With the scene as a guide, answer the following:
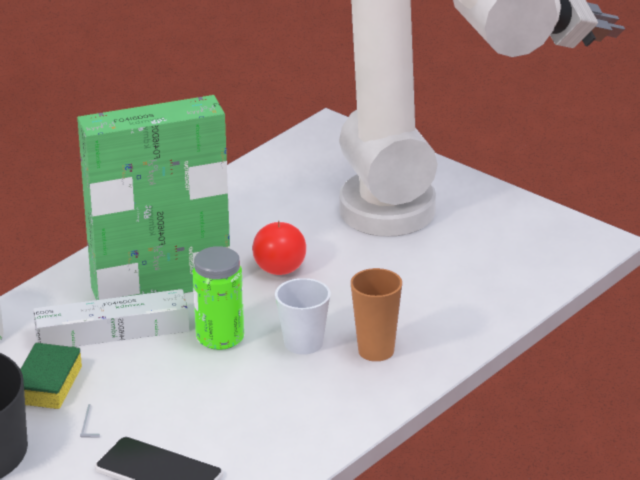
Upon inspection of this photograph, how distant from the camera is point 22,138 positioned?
17.246 ft

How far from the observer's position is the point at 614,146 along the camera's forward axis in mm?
5192

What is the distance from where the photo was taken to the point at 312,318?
288.2cm

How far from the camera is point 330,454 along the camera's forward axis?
2.743 m

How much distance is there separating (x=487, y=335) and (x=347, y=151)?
372mm

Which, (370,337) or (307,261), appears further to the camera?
(307,261)

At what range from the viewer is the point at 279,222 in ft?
10.000

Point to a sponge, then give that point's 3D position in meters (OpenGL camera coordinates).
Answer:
[50, 374], at (-0.339, -0.169, -2.837)

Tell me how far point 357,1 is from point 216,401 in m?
0.574

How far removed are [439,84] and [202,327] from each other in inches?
103.22

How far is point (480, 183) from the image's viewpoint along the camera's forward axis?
10.742 ft

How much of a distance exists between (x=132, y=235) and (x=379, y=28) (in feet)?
1.406

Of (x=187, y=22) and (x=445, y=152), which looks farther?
(x=187, y=22)

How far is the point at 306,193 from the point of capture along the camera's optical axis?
3257mm

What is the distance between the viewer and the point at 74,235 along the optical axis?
16.071 ft

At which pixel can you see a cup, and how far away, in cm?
(376, 312), 285.4 cm

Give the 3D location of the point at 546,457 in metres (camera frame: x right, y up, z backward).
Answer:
(0.424, -0.407, -4.225)

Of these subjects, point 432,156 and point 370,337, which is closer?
point 370,337

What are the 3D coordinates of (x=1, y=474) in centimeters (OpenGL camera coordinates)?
(-38.2, -28.2, -270.8)
